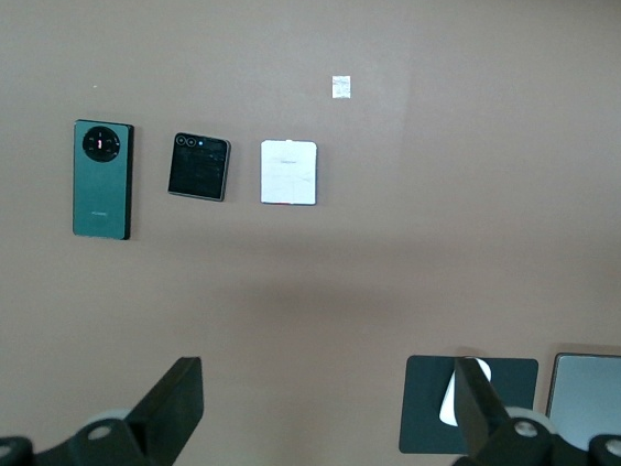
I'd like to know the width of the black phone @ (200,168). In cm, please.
7.6 cm
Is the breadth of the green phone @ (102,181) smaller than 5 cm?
no
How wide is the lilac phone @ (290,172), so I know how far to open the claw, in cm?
7.6 cm
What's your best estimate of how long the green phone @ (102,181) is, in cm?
15.6 cm
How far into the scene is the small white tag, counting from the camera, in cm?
58.1 cm
